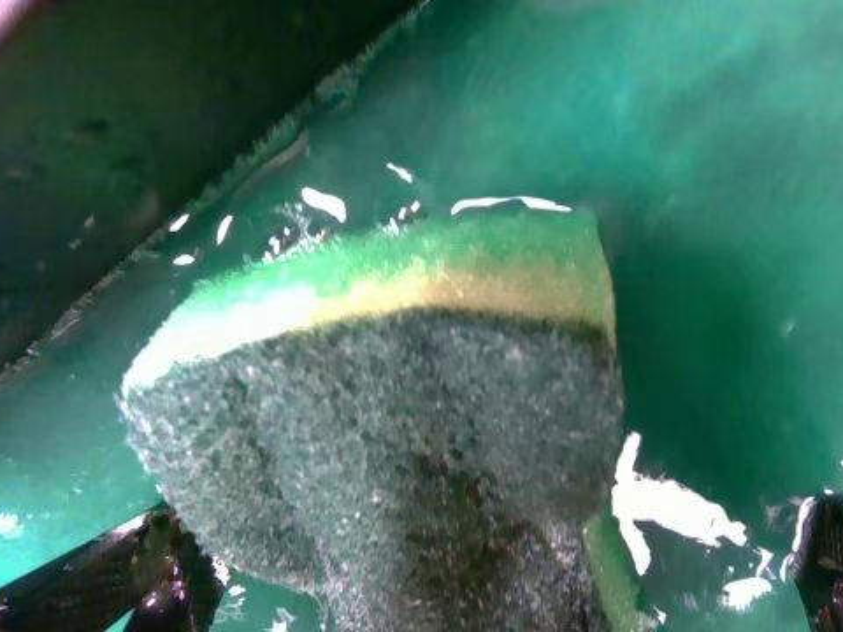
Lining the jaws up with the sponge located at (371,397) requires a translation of 0.5 in left and 1.6 in up.
